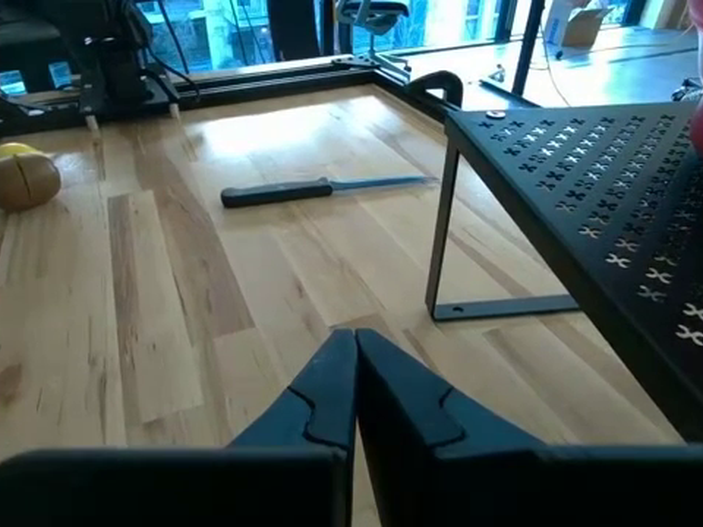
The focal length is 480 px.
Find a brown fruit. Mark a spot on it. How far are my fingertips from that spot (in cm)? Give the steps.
Where the fingertips would meet: pixel (361, 344), depth ~ 10.9 cm
Brown fruit: pixel (21, 180), depth ~ 43.2 cm
Forward = object depth - fingertip depth = 43.2 - 10.9 = 32.3 cm
Right of the fingertips ~ -28.1 cm
Down from the fingertips ~ -9.5 cm
Total distance = sqrt(forward**2 + right**2 + down**2) = sqrt(32.3**2 + (-28.1)**2 + (-9.5)**2) = 43.9 cm
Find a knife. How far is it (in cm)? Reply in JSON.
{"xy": [274, 192], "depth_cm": 44.9}
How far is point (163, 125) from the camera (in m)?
0.63
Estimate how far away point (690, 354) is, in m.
0.12
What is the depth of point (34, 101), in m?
0.66
